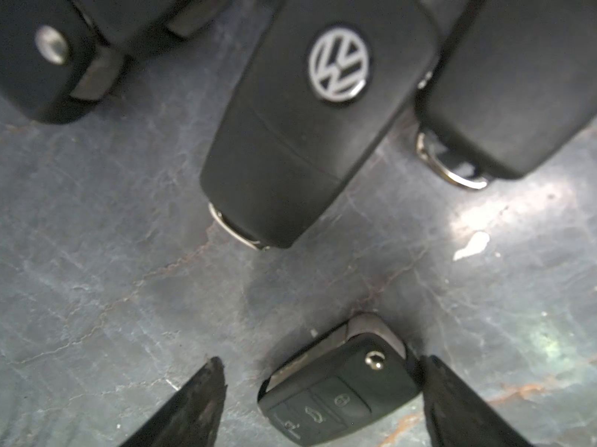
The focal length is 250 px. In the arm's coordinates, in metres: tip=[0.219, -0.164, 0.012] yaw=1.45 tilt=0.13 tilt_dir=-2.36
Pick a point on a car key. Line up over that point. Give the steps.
Car key: pixel (339, 390)
Where the gripper would land: (322, 367)
Offset right in the image ≈ 0.007 m
Offset up in the image ≈ 0.000 m
Image right, in the arm's axes = (cos(yaw), sin(yaw)) = (cos(1.45), sin(1.45)) = (0.121, 0.993)
Image up, in the arm's axes = (-sin(yaw), cos(yaw)) = (-0.993, 0.121)
Move = offset right × image right + offset up × image up = 0.007 × (0.121, 0.993) + 0.000 × (-0.993, 0.121) = (0.001, 0.007) m
New position = tip + move = (0.219, -0.164) + (0.001, 0.007) = (0.220, -0.157) m
Length of the move = √(0.001² + 0.007²) = 0.007 m
Lined up to begin with (within 0.02 m)? 0.007 < 0.02, so yes
